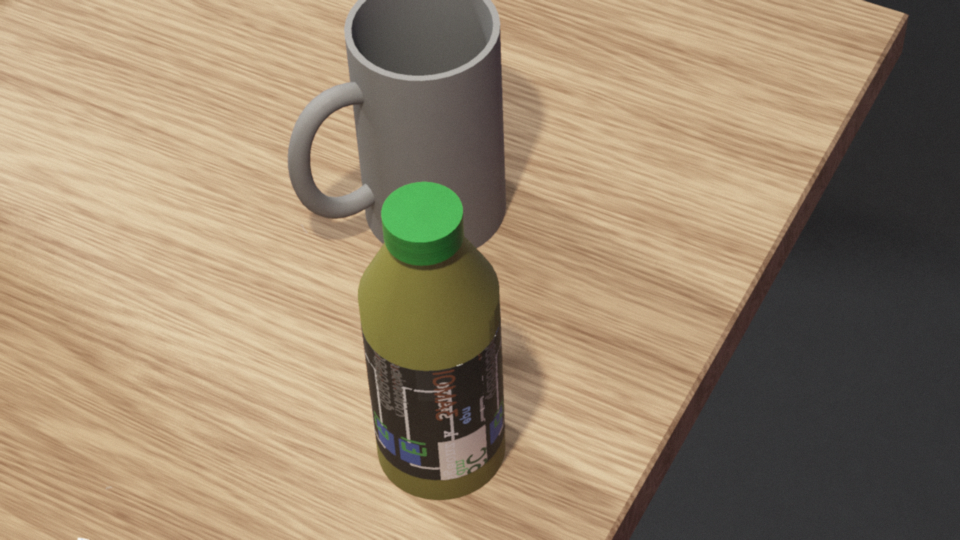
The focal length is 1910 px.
The scene depth at the bottle at column 433, row 348 is 71.8 cm.
The distance between the camera and point column 481, row 73 comes out to 80.8 cm.
In camera coordinates, point column 347, row 0 has a depth of 100.2 cm.
From the lens, the mug at column 416, row 110 is about 80.9 cm away.
Straight-line distance, the bottle at column 433, row 348 to the mug at column 416, row 110: 13.3 cm.
